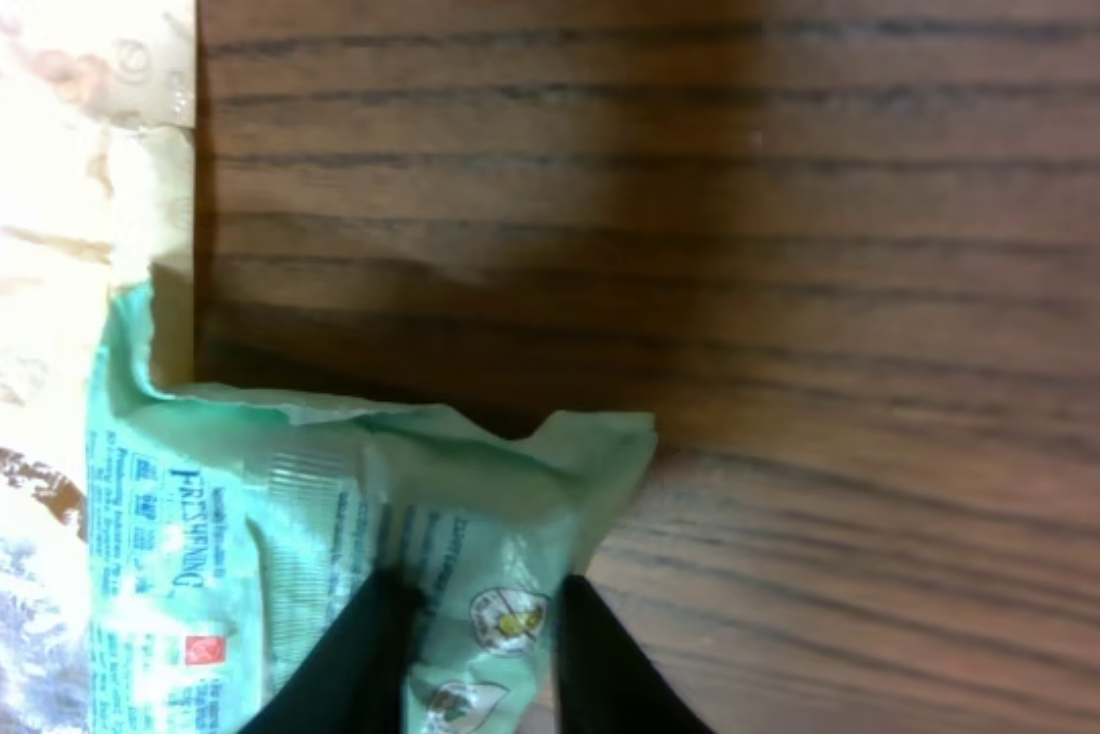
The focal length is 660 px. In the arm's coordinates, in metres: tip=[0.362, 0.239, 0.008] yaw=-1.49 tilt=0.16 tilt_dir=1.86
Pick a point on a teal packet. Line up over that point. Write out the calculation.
Teal packet: pixel (267, 490)
Going straight down, the gripper lands at: (494, 606)
Offset right in the picture ≈ -0.028 m
Offset up in the picture ≈ 0.021 m
Picture right, in the arm's axes = (cos(yaw), sin(yaw)) = (cos(-1.49), sin(-1.49)) = (0.081, -0.997)
Picture up, in the arm's axes = (-sin(yaw), cos(yaw)) = (0.997, 0.081)
Move = offset right × picture right + offset up × picture up = -0.028 × (0.081, -0.997) + 0.021 × (0.997, 0.081) = (0.019, 0.030) m
New position = tip + move = (0.362, 0.239) + (0.019, 0.030) = (0.381, 0.269) m
Length of the move = √(0.019² + 0.030²) = 0.036 m
Lined up before the move (within 0.02 m)? 0.036 ≥ 0.02, so no
